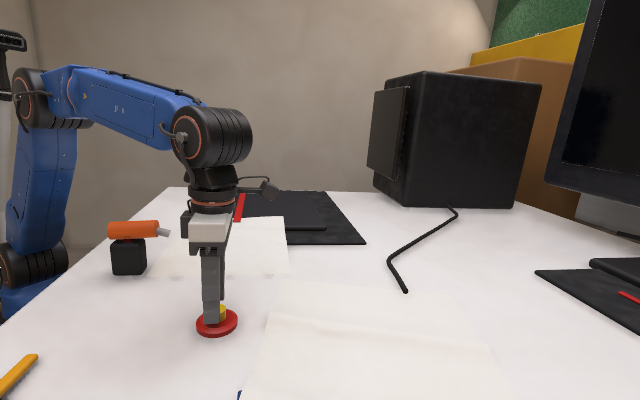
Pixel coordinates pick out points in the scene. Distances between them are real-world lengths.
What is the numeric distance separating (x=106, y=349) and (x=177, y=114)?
351mm

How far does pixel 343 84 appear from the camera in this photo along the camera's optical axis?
2355 millimetres

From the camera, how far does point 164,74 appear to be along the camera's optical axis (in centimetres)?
212.4

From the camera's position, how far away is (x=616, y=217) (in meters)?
1.176

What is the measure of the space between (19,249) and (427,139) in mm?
1354

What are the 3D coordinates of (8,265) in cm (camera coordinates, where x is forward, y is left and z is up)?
(86.1, 86.0, -18.1)

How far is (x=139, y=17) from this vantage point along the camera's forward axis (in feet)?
6.599

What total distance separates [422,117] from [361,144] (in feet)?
4.307

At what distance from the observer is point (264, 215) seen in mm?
990

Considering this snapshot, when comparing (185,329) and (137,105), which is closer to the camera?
(137,105)

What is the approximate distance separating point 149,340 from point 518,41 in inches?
98.82

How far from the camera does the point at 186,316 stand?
0.532m

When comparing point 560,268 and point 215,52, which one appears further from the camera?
point 215,52

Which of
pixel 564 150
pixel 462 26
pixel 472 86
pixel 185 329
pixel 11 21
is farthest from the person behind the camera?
pixel 462 26

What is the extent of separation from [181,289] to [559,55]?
2.192m

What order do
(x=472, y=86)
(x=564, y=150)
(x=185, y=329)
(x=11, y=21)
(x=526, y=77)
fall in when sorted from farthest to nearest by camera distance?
(x=11, y=21) → (x=526, y=77) → (x=472, y=86) → (x=564, y=150) → (x=185, y=329)

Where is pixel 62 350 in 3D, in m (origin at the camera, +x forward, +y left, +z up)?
(0.441, 0.364, -0.213)

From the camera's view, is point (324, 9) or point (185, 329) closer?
point (185, 329)

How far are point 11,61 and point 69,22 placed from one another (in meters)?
0.415

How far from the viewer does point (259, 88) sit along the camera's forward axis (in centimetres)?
225.6

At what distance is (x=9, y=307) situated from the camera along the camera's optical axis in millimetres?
900

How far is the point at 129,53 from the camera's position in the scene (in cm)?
205.5

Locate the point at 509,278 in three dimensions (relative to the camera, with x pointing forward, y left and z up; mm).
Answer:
(756, -460, -190)
